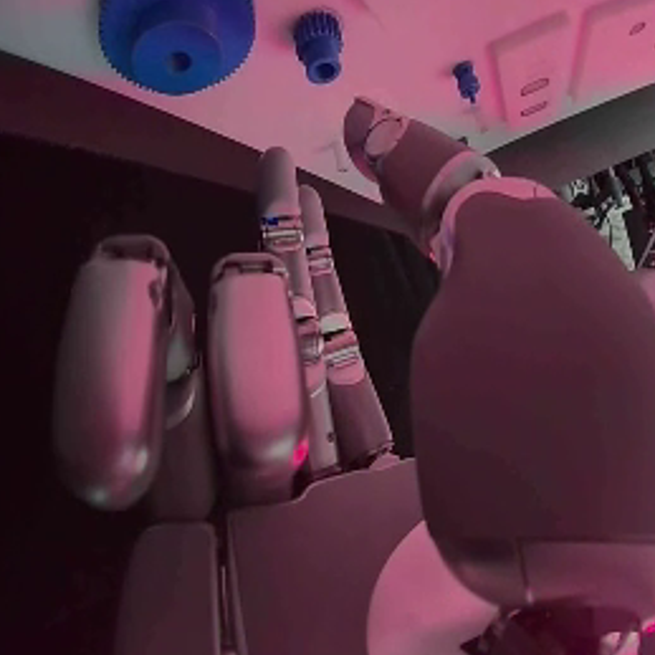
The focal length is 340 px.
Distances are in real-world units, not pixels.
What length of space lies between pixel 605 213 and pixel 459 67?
1.454 m

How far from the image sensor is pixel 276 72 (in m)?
0.153

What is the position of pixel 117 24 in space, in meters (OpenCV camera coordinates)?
(-0.079, -0.079, 0.090)

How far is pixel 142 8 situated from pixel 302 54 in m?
0.066

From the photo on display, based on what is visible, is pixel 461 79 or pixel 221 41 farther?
pixel 461 79

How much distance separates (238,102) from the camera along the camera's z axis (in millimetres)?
168

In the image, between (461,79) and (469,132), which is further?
(469,132)

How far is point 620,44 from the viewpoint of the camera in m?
0.137

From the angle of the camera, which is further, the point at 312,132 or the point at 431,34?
the point at 312,132

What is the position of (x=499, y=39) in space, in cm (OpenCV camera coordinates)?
(9.5, -13.3, 14.9)

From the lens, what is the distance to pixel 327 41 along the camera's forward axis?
0.121 m

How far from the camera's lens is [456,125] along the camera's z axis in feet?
0.788

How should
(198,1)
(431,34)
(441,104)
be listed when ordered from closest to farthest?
1. (198,1)
2. (431,34)
3. (441,104)

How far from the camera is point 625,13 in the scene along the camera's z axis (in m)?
0.111

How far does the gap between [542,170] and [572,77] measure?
0.257 m

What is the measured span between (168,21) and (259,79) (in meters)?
0.071

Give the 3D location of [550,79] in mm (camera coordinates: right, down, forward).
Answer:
(154, -140, 178)

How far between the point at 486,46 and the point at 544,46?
38 mm

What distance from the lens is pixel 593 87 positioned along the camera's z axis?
189 mm

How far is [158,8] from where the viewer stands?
3.50 inches

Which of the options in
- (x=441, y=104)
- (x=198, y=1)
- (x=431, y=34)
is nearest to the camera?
(x=198, y=1)

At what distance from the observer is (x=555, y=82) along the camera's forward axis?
0.181 metres

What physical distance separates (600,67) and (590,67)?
0.039ft
